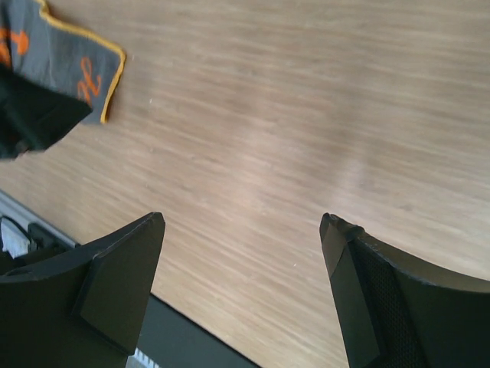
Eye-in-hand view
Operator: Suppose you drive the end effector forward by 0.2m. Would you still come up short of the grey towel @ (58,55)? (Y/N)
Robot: Y
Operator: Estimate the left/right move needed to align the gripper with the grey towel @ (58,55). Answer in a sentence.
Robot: The lateral offset of the grey towel @ (58,55) from the gripper fingertips is 26.6cm to the left.
